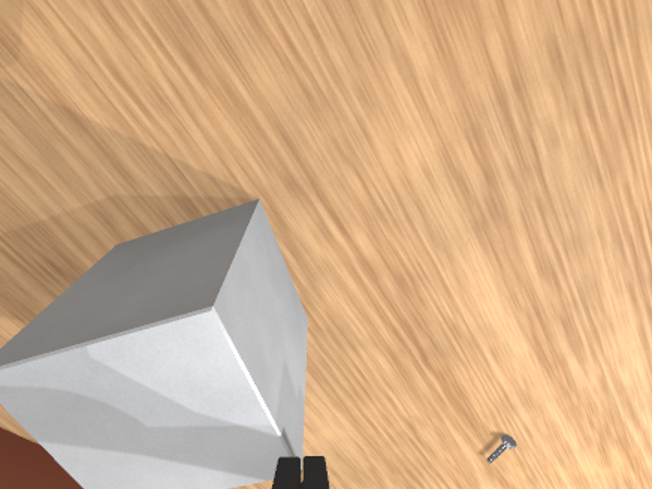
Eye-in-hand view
Camera distance of the box at pixel x=166, y=365 (centimetres)? No need to be exact. Just the number. -> 11
Which of the spot at x=607, y=56 and the spot at x=425, y=364 is the camera farther from? -> spot at x=425, y=364
Could you estimate how far the bolt at pixel x=501, y=449 is from the camera (centimetres)? No need to be exact. Just the number. -> 25
Please give distance of the bolt at pixel x=501, y=449 from the box at pixel x=166, y=365. (in centimetres) No need to be exact. Just the number. -> 24
Need depth of the spot at x=464, y=364 from the camera. (in centimetres) No need to be exact. Just the number. -> 23
Along the camera's viewing axis, how much farther is the spot at x=503, y=468 than the spot at x=251, y=199 (centimetres)? No need to be exact. Just the number. -> 8
